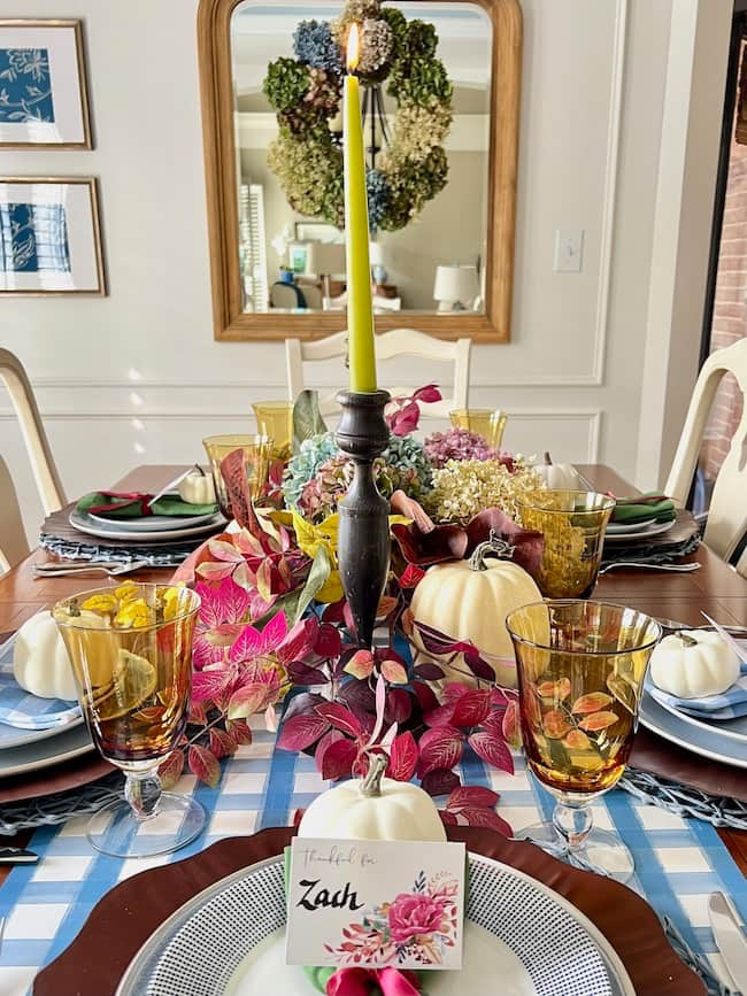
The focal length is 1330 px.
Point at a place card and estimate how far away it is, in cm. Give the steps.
Position in the image: (376, 904)
Edges: (289, 902), (463, 904)
Apparent size = √((463 − 289)² + (904 − 902)²) = 174 px
Physical size ≈ 9.6 cm
Depth = focal length × physical size ÷ apparent size = 1330 × 9.6 ÷ 174 = 73.4 cm
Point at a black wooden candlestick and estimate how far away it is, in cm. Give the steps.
Position in the image: (363, 510)
Edges: (361, 393), (363, 646)
Apparent size = √((363 − 361)² + (646 − 393)²) = 253 px
Physical size ≈ 18.6 cm
Depth = focal length × physical size ÷ apparent size = 1330 × 18.6 ÷ 253 = 97.8 cm
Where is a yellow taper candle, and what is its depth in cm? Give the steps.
Position in the image: (356, 234)
Edges: (353, 24), (363, 390)
Apparent size = √((363 − 353)² + (390 − 24)²) = 366 px
Physical size ≈ 25.1 cm
Depth = focal length × physical size ÷ apparent size = 1330 × 25.1 ÷ 366 = 91.2 cm
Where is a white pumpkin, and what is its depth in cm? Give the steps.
Position in the image: (476, 607)
Edges: (469, 680), (477, 547)
Apparent size = √((477 − 469)² + (680 − 547)²) = 133 px
Physical size ≈ 10.7 cm
Depth = focal length × physical size ÷ apparent size = 1330 × 10.7 ÷ 133 = 107.0 cm
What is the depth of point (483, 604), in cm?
105.4
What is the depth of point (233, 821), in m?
0.927
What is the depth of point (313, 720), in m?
0.964
